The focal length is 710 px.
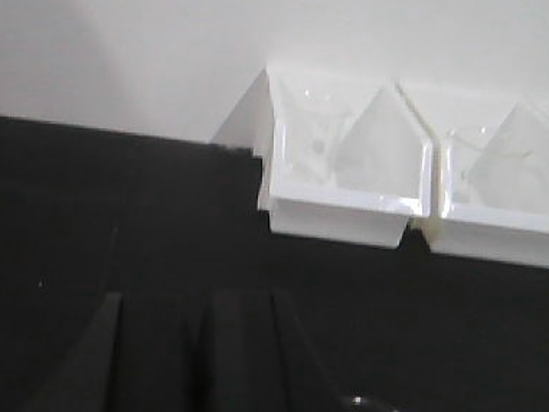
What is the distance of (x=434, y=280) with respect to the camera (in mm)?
700

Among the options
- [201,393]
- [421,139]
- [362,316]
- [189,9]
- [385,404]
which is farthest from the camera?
[189,9]

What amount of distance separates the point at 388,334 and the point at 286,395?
53.9 centimetres

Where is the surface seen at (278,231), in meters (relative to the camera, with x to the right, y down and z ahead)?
(0.004, 0.025, 0.719)

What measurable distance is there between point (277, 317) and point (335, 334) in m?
0.503

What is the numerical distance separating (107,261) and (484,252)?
1.236 ft

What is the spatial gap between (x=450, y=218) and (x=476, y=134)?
222 millimetres

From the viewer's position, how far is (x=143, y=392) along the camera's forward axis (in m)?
0.091

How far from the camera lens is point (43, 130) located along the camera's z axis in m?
0.834

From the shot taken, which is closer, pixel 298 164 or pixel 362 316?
pixel 362 316

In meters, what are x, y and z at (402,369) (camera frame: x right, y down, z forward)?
(0.098, 0.126, 0.580)

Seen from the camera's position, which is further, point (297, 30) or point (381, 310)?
point (297, 30)

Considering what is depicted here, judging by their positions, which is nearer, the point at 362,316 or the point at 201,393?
the point at 201,393

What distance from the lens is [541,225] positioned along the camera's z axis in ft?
2.343

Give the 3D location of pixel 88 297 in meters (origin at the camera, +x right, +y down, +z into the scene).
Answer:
(-0.152, 0.075, 0.574)

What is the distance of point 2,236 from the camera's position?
625 mm

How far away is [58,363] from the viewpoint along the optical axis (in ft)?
1.650

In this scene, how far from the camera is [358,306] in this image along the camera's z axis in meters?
0.640

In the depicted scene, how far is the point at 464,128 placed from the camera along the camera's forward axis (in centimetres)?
88.6

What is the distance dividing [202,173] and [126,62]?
0.168m

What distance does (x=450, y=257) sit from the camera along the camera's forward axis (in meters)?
0.744

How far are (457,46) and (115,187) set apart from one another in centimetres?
43.4

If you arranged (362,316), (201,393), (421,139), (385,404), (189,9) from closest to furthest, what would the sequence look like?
(201,393) < (385,404) < (362,316) < (421,139) < (189,9)
